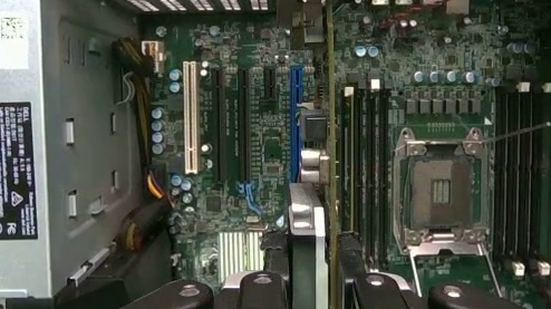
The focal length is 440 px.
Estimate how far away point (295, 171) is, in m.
0.34
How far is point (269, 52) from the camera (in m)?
0.34
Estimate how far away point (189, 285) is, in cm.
10.5
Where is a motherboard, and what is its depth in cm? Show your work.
Position in the image: (435, 80)
Opposite edges: (152, 137), (545, 146)
Span in the image = √((545 - 152)² + (146 - 137)²) = 393 px
True span ≈ 31.3 cm
Depth = focal length · true span / span in the image = 440 · 31.3 / 393 = 35.0 cm
